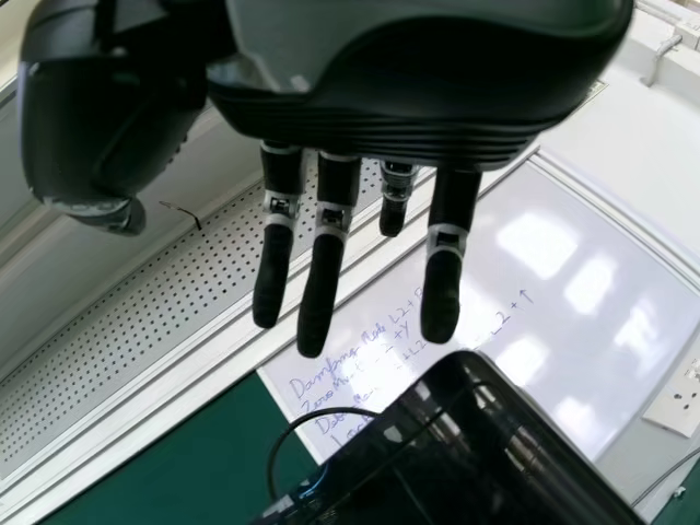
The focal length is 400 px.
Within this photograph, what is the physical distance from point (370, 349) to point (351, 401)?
3.08 inches

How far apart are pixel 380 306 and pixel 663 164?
57.5 centimetres

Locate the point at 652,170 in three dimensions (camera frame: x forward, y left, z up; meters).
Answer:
(0.600, -0.516, 0.119)

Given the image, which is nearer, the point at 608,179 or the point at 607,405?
the point at 607,405

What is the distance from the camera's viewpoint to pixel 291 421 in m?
0.496

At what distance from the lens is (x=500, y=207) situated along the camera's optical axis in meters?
0.636

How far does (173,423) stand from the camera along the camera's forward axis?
515mm

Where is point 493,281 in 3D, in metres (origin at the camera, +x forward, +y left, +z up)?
(0.570, -0.188, -0.067)

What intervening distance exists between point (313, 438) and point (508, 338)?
0.294 m

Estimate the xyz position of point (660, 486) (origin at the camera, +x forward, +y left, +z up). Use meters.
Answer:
(0.350, -0.371, -0.315)

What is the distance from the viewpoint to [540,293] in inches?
21.45

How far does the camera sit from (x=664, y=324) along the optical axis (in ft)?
1.551

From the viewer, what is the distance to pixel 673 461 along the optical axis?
363 millimetres

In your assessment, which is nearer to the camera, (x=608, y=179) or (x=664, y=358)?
(x=664, y=358)

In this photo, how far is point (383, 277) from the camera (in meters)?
0.601

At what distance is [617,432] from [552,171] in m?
0.434

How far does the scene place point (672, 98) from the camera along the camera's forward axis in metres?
0.659

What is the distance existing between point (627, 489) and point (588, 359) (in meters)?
0.188

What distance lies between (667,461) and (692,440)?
0.047 meters

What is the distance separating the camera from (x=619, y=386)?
1.466 ft
